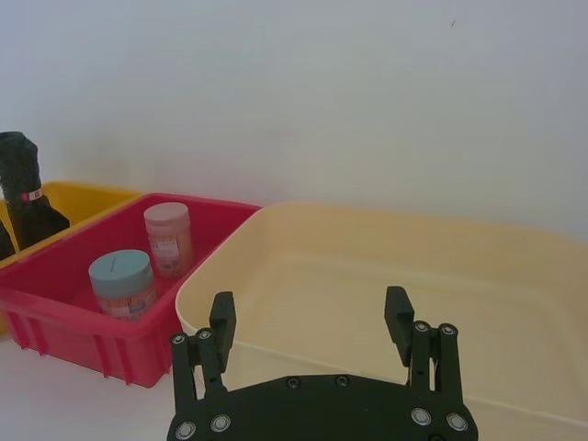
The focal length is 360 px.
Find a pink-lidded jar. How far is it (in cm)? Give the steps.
Position in the image: (168, 218)
Endpoints: (150, 243), (190, 236)
Apparent size = √((190 − 150)² + (243 − 236)²) = 41 px
Physical size ≈ 4.5 cm
Depth = focal length × physical size ÷ apparent size = 360 × 4.5 ÷ 41 = 39.5 cm
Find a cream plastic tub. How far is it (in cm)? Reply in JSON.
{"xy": [307, 268], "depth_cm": 46.5}
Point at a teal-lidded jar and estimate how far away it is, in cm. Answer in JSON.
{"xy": [121, 275], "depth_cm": 30.4}
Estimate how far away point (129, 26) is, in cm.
45.3
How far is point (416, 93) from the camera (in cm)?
39.7
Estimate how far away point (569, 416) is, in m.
0.29
